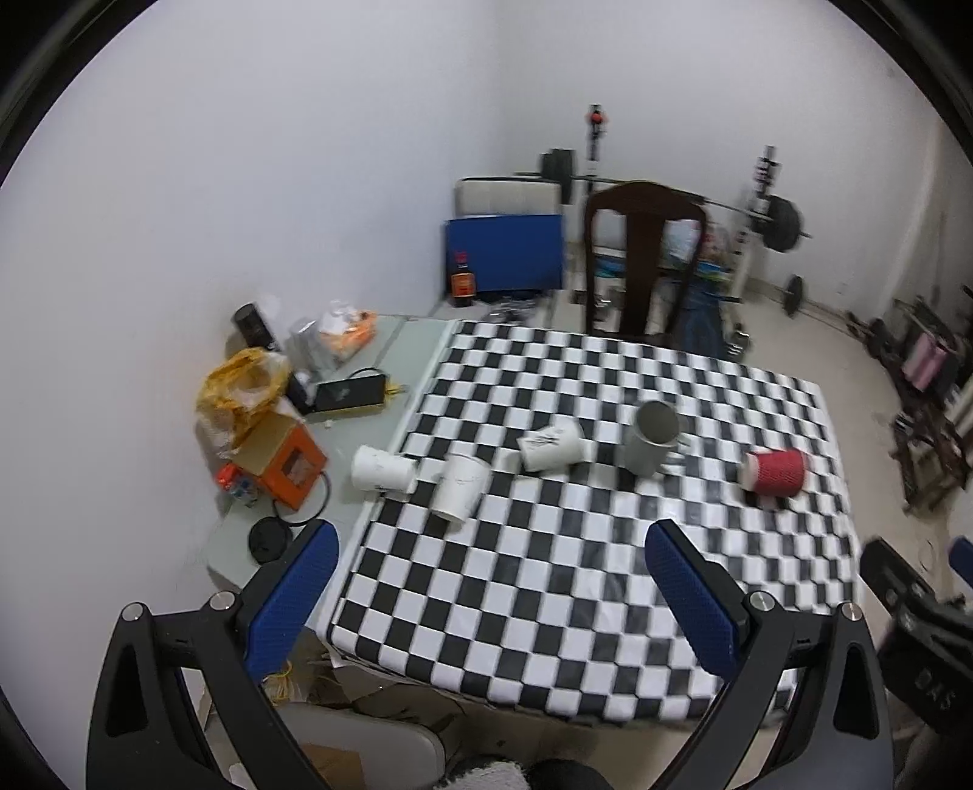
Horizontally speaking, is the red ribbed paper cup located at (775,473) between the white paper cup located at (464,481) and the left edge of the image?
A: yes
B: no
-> B
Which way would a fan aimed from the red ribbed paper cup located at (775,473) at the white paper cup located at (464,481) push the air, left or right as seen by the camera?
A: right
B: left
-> B
